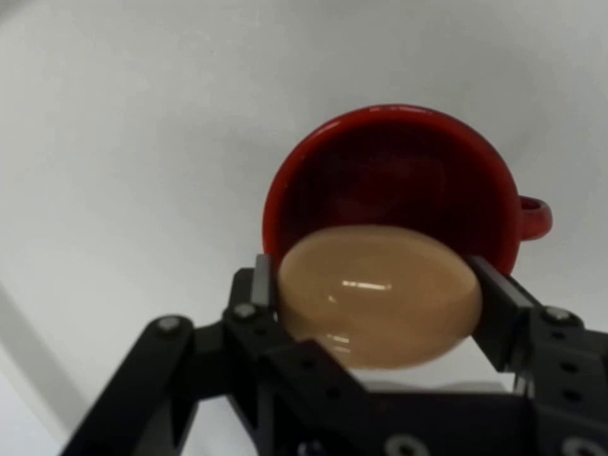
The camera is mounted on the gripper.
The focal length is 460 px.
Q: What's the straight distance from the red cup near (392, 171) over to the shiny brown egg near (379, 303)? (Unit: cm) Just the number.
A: 9.9
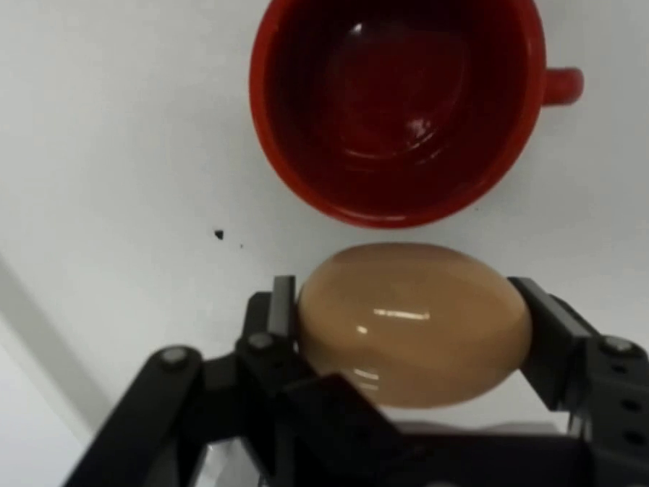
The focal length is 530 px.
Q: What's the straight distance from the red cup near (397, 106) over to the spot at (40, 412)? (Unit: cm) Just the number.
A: 29.4
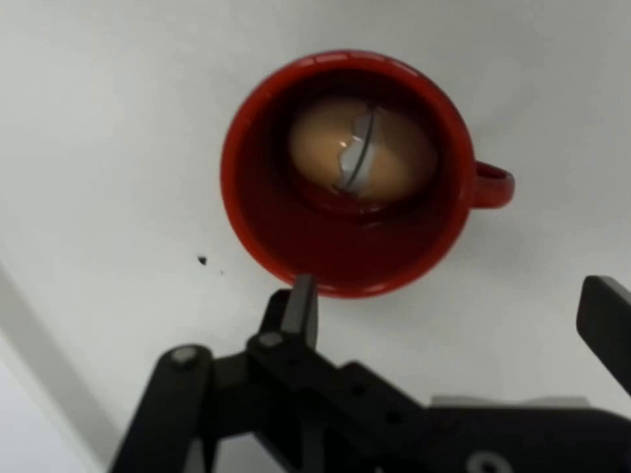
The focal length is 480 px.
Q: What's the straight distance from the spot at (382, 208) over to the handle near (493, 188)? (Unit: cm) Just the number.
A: 6.2
